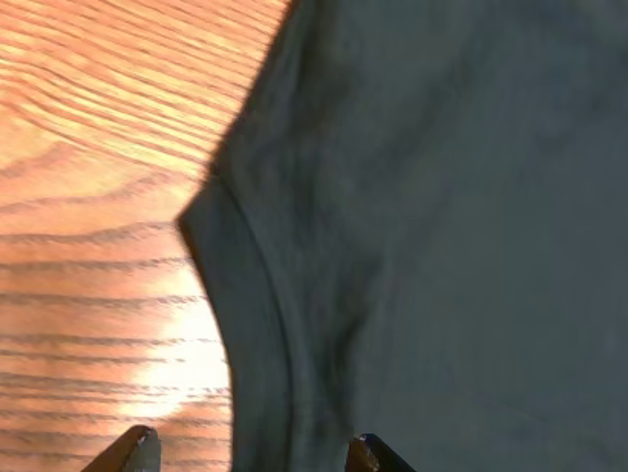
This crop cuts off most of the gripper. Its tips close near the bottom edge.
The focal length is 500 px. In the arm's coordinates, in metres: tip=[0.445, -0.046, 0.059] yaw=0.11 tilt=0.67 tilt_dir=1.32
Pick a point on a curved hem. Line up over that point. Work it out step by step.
Curved hem: pixel (264, 353)
Where the gripper would land: (197, 414)
Error right in the picture ≈ 0.022 m
Error up in the picture ≈ 0.021 m
Picture right, in the arm's axes = (cos(yaw), sin(yaw)) = (cos(0.11), sin(0.11)) = (0.994, 0.110)
Picture up, in the arm's axes = (-sin(yaw), cos(yaw)) = (-0.110, 0.994)
Move = error right · picture right + error up · picture up = 0.022 · (0.994, 0.110) + 0.021 · (-0.110, 0.994) = (0.020, 0.023) m
Goal = tip + move = (0.445, -0.046) + (0.020, 0.023) = (0.465, -0.023) m
Distance to move = √(0.020² + 0.023²) = 0.030 m
Lined up before moving (within 0.02 m)? 0.030 ≥ 0.02, so no
